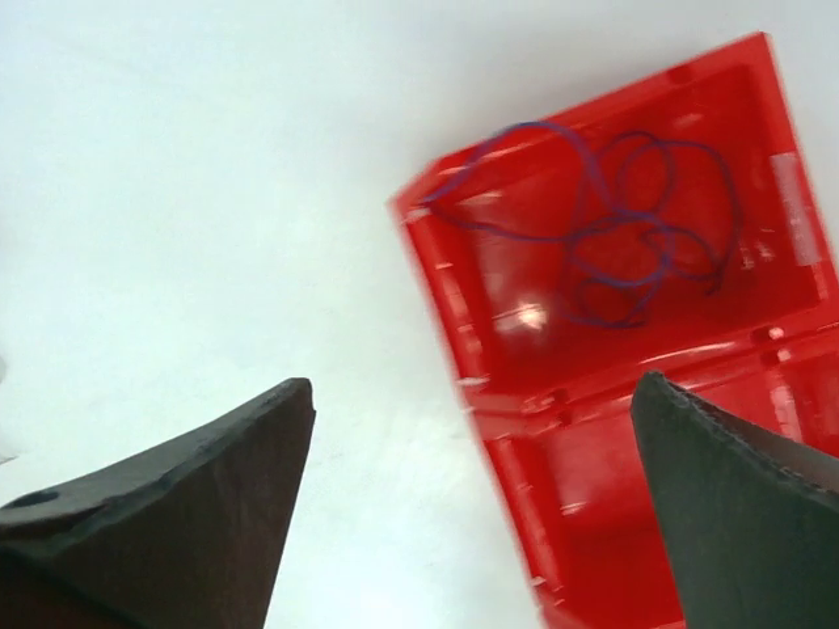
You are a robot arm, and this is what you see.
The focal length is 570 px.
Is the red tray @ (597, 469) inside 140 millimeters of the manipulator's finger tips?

No

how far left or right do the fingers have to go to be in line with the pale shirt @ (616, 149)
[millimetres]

Not in frame

